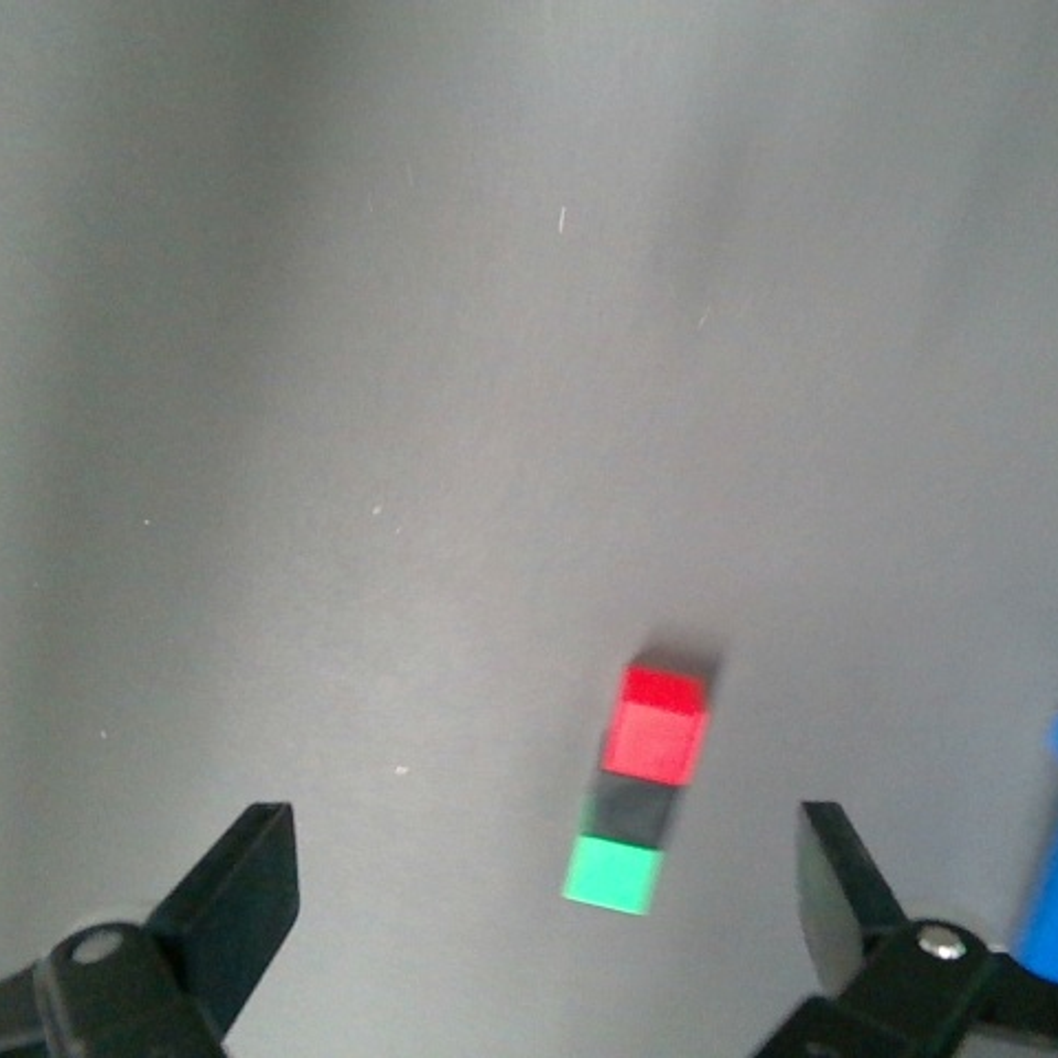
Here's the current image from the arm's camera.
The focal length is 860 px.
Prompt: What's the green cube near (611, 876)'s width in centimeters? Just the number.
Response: 4.0

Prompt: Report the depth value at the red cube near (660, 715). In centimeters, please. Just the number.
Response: 35.9

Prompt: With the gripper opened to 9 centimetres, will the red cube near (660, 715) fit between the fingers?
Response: Yes.

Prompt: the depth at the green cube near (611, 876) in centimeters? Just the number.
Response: 39.2

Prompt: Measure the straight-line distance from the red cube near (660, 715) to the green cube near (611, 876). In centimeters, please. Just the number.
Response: 9.0

